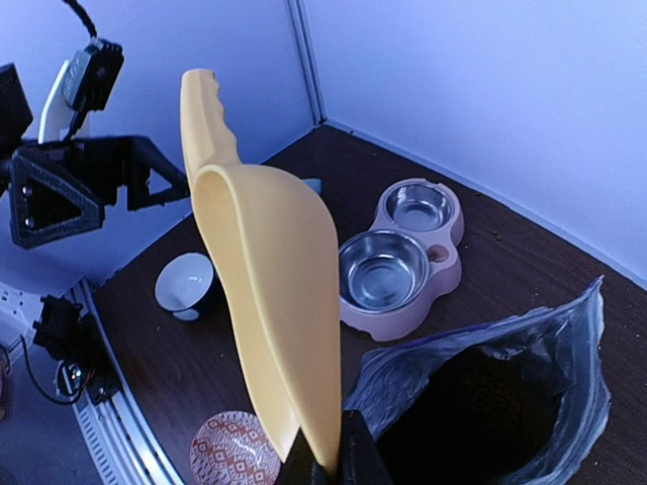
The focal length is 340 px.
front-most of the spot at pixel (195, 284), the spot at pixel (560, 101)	The spot at pixel (560, 101).
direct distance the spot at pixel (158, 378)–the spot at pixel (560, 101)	30 inches.
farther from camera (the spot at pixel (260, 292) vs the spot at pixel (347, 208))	The spot at pixel (347, 208).
